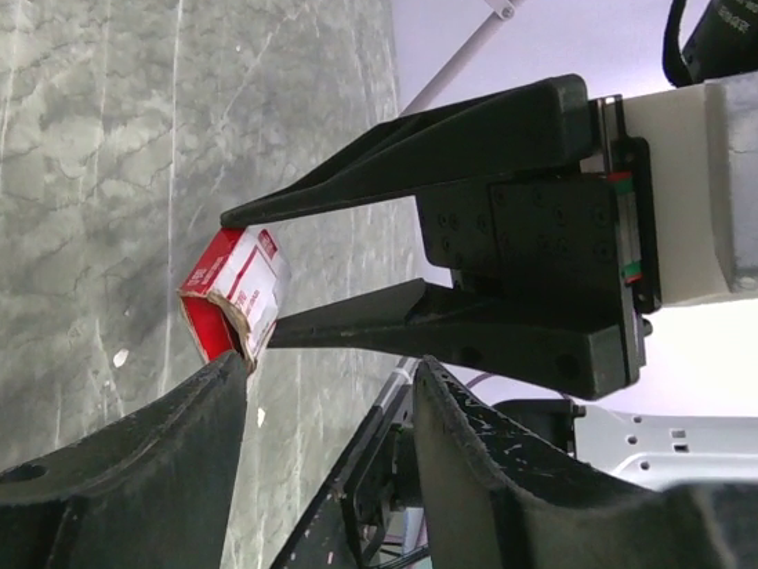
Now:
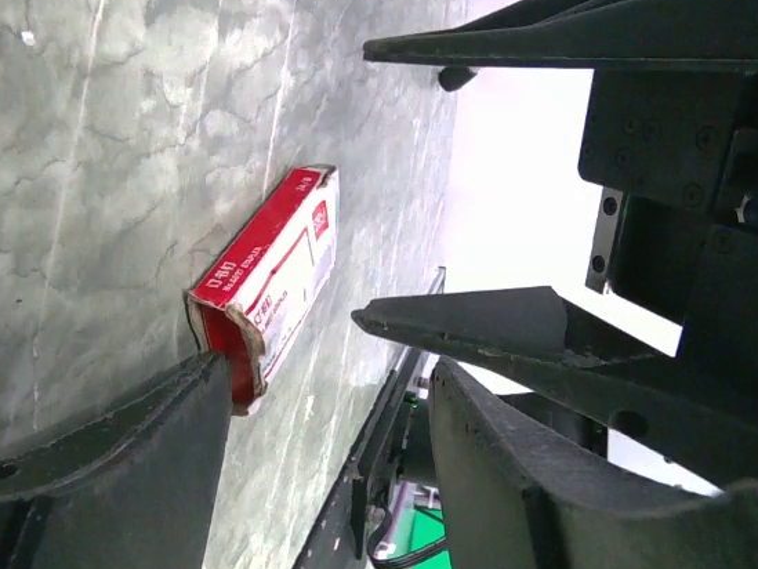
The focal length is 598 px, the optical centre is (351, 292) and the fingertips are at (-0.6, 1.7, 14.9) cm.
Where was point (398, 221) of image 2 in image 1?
[346, 268]
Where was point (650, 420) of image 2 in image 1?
[481, 350]
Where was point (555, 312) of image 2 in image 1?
[416, 292]
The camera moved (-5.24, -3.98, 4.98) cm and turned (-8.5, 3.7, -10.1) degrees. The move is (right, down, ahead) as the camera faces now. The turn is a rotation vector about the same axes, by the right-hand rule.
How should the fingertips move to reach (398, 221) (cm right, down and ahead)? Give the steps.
In image 1: (346, 268)
Lens distortion: small
Corrected for the turn = (346, 268) rotated by (8.5, -3.7, 10.1) degrees = (319, 174)
Shift in x = 319 - 398 = -79 px
Pixels from centre = 319 - 351 = -32 px
Depth = (focal length × move right - pixels from centre × move ahead) / shift = (598 × (-5.24) - (-32) × 4.98) / (-79) = (-3133.52 - (-159.36)) / (-79) = -2974.16 / (-79) = 37.6 cm
Right of the camera = (x - centre x) × depth / focal length = (398 - 351) × 37.6 / 598 = 3.0 cm
Down from the camera = (y - centre y) × depth / focal length = (221 - 292) × 37.6 / 598 = -4.5 cm
Offset = (right, down, depth) - fingertips = (3.0, -4.5, 37.6) - (-0.6, 1.7, 14.9) = (3.6, -6.2, 22.7) cm
If I closed now, would that point be between the fingertips? no
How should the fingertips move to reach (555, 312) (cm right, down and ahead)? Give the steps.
In image 1: (416, 292)
Lens distortion: small
Corrected for the turn = (416, 292) rotated by (8.5, -3.7, 10.1) degrees = (385, 211)
Shift in x = 385 - 555 = -170 px
Pixels from centre = 385 - 351 = 34 px
Depth = (focal length × move right - pixels from centre × move ahead) / shift = (598 × (-5.24) - 34 × 4.98) / (-170) = (-3133.52 - 169.32) / (-170) = -3302.84 / (-170) = 19.4 cm
Right of the camera = (x - centre x) × depth / focal length = (555 - 351) × 19.4 / 598 = 6.6 cm
Down from the camera = (y - centre y) × depth / focal length = (312 - 292) × 19.4 / 598 = 0.6 cm
Offset = (right, down, depth) - fingertips = (6.6, 0.6, 19.4) - (-0.6, 1.7, 14.9) = (7.2, -1.1, 4.5) cm
If I closed now, would that point be between the fingertips? no
